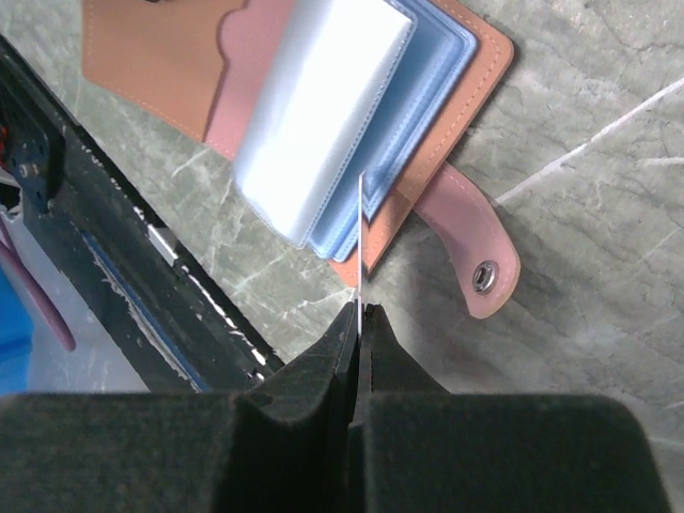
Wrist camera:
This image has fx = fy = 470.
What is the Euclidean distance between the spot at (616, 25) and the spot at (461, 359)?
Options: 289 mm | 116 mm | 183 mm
116 mm
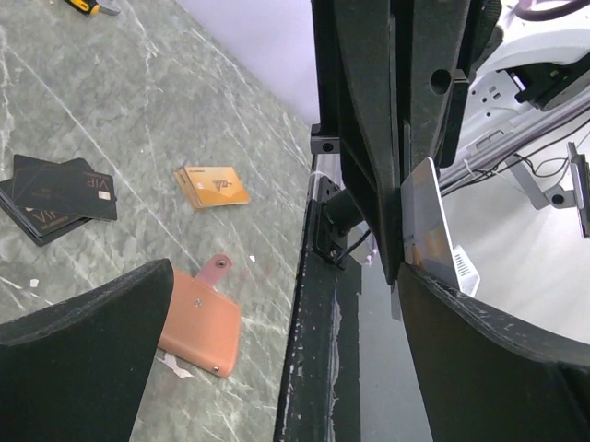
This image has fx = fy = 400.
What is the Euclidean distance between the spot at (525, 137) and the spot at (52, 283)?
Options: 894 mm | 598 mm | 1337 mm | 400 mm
894 mm
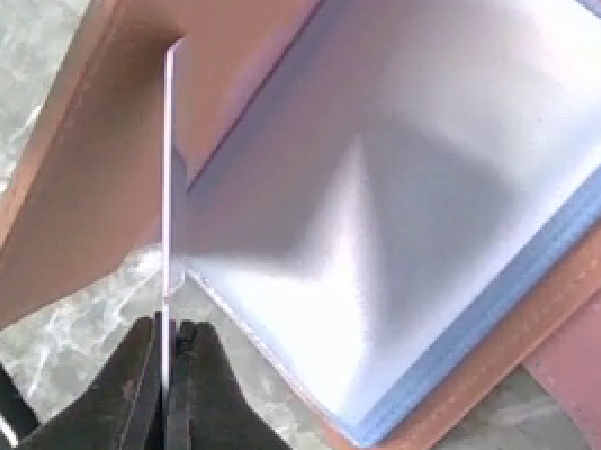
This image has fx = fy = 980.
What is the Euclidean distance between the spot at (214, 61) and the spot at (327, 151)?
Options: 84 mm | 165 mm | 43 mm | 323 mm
43 mm
